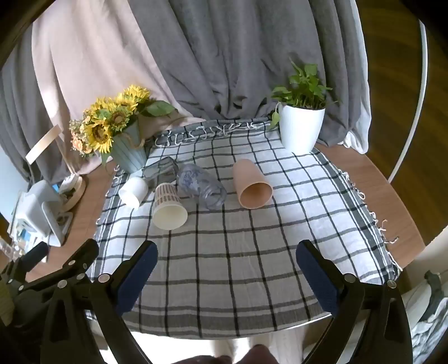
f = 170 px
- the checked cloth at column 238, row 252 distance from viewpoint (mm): 311
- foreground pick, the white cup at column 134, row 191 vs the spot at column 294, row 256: spot at column 294, row 256
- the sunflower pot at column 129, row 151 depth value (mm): 470
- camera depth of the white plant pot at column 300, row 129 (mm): 420
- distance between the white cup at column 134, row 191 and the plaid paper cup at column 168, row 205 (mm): 132
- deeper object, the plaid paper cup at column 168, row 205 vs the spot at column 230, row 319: plaid paper cup at column 168, row 205
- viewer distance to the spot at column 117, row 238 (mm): 354
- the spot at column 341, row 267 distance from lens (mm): 251
